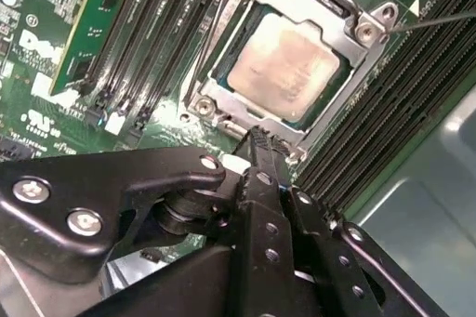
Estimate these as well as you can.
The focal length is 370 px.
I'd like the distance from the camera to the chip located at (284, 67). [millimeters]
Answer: 173 mm.
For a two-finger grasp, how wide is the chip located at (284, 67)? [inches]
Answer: 1.7 in.
